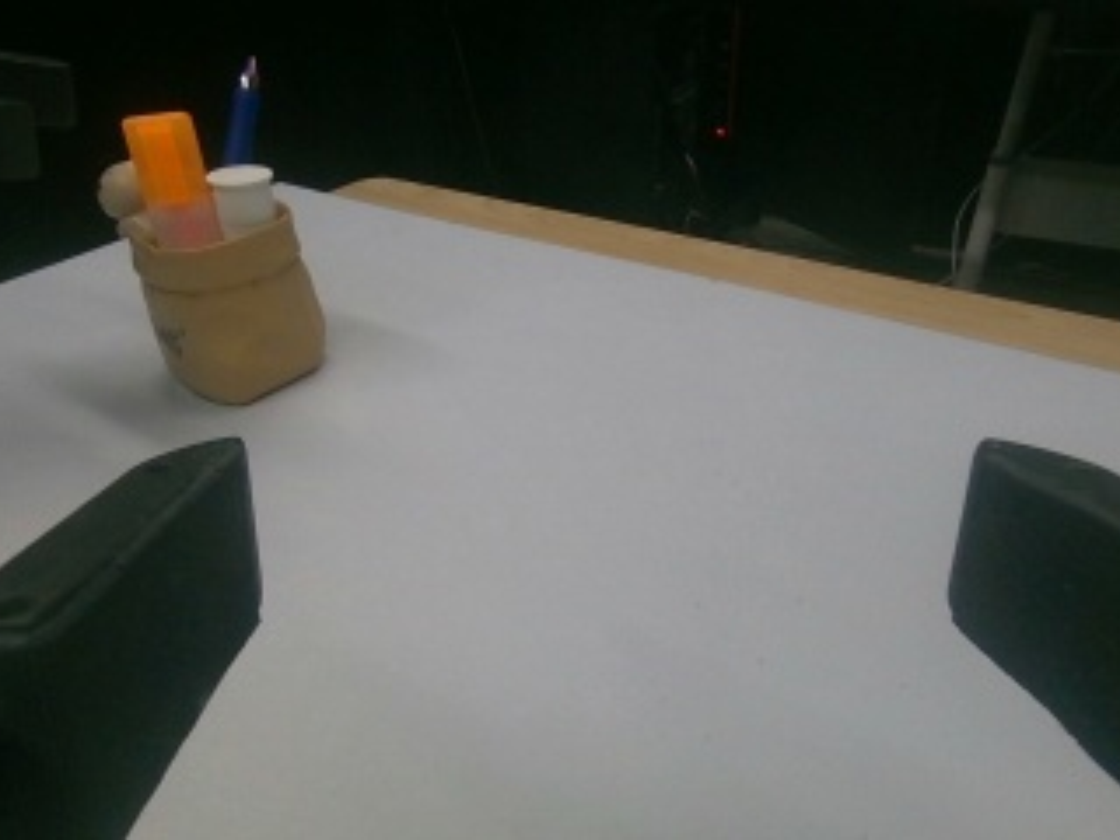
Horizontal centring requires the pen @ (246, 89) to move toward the right.
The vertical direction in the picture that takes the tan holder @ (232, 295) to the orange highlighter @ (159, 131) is up.
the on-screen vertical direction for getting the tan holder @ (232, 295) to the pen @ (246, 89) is up
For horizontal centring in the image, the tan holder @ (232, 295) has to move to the right.
